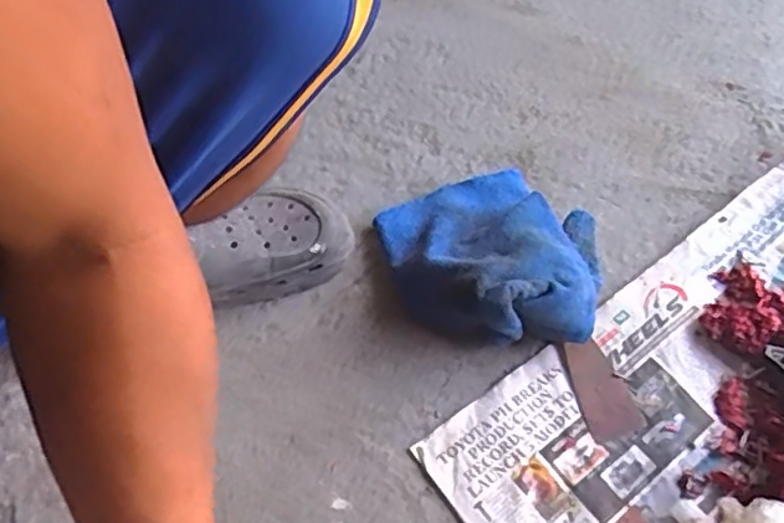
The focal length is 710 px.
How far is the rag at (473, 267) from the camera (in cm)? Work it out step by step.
Edges: (384, 255), (598, 257)
True span ≈ 21.1 cm
Span in the image = √((598 - 384)² + (257 - 255)²) = 214 px
Distance = focal length × true span / span in the image = 710 × 21.1 / 214 = 70.0 cm
